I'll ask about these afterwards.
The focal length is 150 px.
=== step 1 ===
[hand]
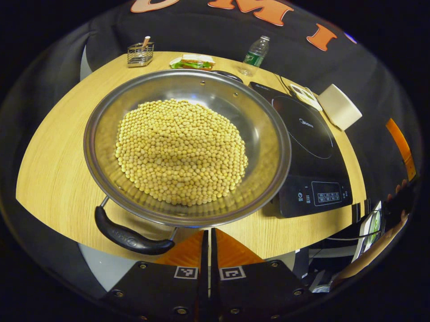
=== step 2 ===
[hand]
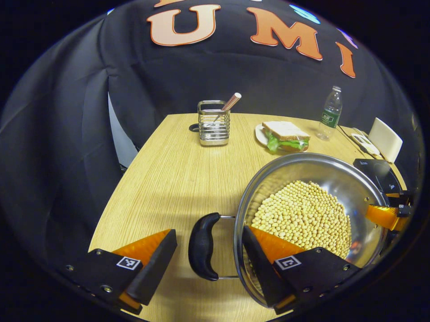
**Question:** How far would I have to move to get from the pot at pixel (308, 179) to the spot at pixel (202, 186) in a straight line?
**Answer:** about 7.4 inches

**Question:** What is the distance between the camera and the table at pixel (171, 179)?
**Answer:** about 9.6 inches

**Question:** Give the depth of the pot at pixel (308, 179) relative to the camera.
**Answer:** about 8.4 inches

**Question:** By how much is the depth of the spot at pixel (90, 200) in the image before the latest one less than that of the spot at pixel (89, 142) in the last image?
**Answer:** 10.7 inches

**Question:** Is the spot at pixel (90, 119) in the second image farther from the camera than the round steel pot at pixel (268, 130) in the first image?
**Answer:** yes

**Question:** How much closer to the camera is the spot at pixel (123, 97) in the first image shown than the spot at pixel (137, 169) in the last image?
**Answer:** 4.3 inches

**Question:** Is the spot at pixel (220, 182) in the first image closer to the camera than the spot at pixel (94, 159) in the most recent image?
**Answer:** yes

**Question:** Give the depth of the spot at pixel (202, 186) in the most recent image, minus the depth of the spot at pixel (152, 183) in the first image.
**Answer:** 3.3 inches

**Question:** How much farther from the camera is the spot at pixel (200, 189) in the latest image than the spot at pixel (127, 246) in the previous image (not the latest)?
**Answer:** 5.9 inches

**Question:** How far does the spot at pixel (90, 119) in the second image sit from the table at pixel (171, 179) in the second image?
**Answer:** about 18.8 inches

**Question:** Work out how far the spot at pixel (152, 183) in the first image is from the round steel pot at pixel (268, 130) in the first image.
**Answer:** about 6.8 inches

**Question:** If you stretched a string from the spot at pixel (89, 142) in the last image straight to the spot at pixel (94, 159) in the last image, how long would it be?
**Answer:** about 3.4 inches

